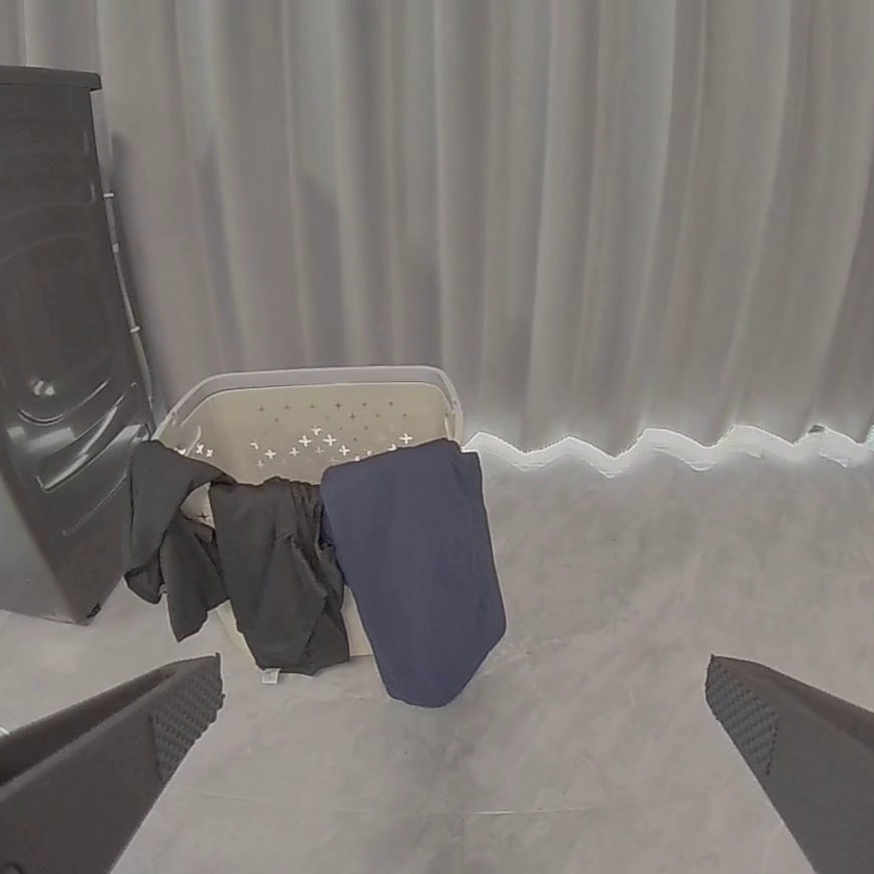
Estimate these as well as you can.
Operator: Suppose the image is cut down the middle and the two halves trade places. Would the basket @ column 259, row 425 then sit in the left-hand half?
Robot: no
Operator: Would a gripper nudging the basket @ column 259, row 425 straight to the image's closest side edge push it left or right?
Robot: left
